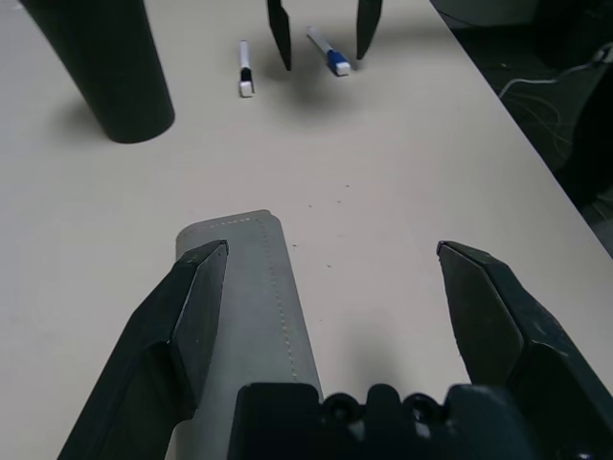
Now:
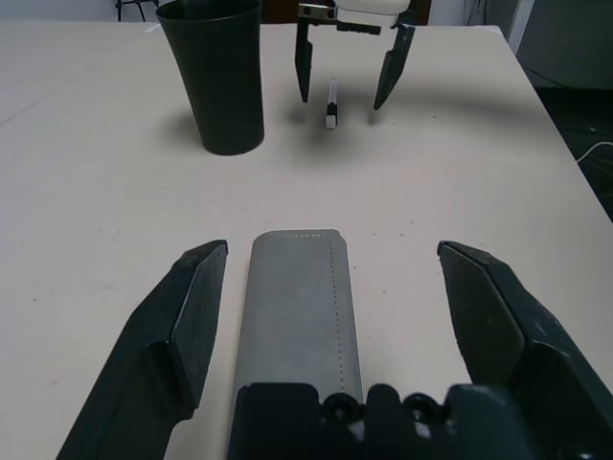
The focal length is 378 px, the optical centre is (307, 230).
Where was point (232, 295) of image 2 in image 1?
hidden
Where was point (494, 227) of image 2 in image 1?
[429, 178]
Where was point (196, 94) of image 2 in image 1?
[81, 76]
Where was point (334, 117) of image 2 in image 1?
[250, 83]
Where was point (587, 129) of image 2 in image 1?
[499, 66]
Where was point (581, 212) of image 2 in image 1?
[508, 150]
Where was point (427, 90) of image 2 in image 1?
[343, 42]
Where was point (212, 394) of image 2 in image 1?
hidden
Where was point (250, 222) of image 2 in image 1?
[172, 215]
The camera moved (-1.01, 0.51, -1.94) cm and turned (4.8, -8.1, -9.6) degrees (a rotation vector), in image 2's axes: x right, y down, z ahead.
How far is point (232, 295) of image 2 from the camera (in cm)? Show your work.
Same point in image 1: hidden, so can't triangulate
Depth ≈ 22.8 cm
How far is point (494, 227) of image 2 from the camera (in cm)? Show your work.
Same point in image 1: (429, 178)
Lens distortion: small
With the camera's turn undone = (429, 178) rotated by (-4.8, 8.1, 9.6) degrees = (495, 235)
Parallax in y = 235 − 227 = 8 px, too small to triangulate
Depth ≈ 26.0 cm
